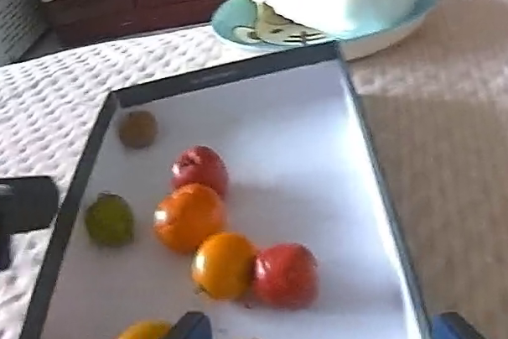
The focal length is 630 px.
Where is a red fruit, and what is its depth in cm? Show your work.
Location: (287, 268)
Edge pixels: (285, 243), (285, 308)
Apparent size = 308 - 243 = 65 px
Real size ≈ 3.0 cm
Depth = focal length × real size / apparent size = 630 × 3.0 / 65 = 29.1 cm
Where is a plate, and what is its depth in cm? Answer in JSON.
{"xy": [230, 15], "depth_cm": 56.5}
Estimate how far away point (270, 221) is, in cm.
35.1
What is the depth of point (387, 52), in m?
0.504
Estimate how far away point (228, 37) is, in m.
0.531
